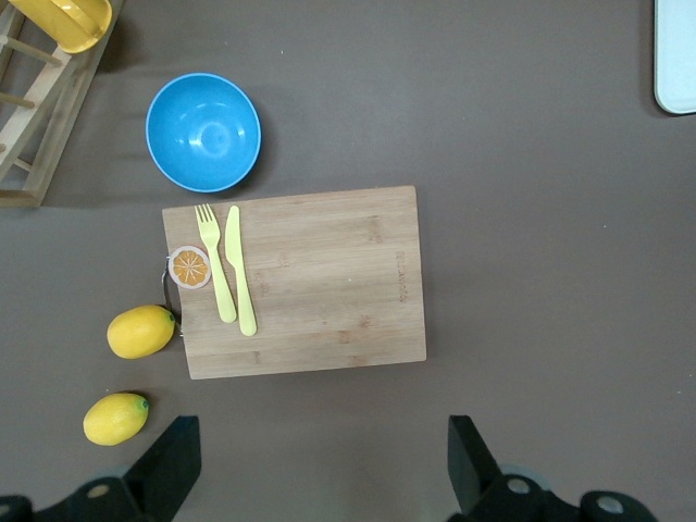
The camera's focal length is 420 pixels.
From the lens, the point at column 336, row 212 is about 547 millimeters away.
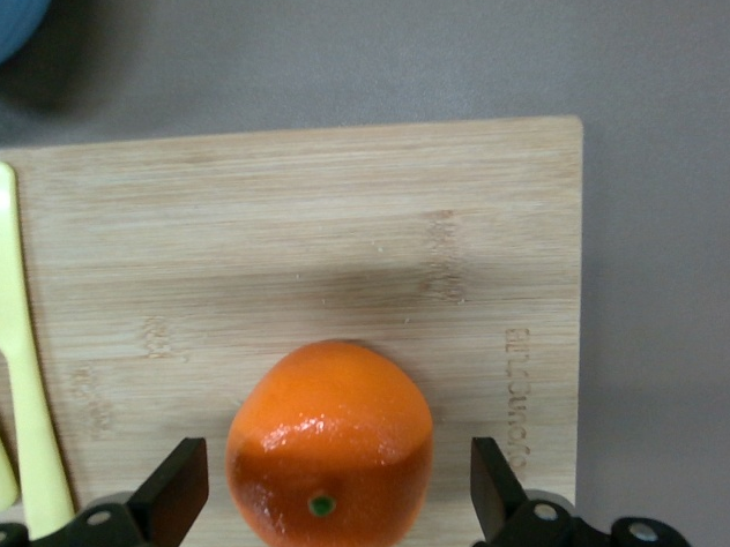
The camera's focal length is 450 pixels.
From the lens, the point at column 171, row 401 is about 194 millimeters away.
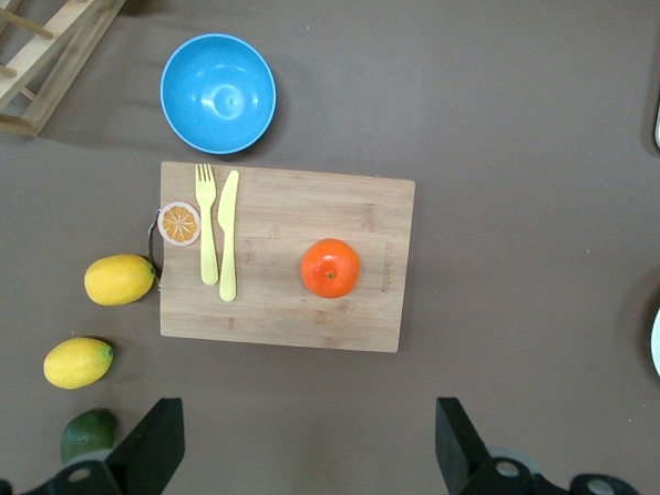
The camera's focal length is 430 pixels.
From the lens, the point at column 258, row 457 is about 641 millimeters away.
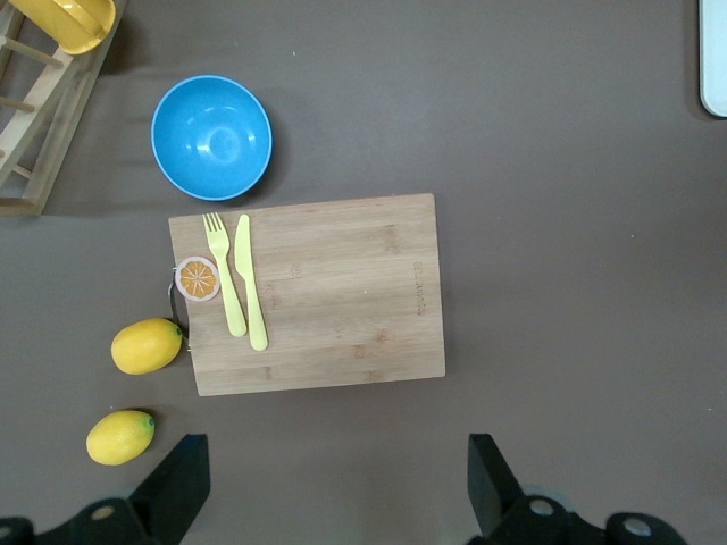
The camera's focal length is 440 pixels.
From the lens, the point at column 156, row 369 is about 560 millimeters away.
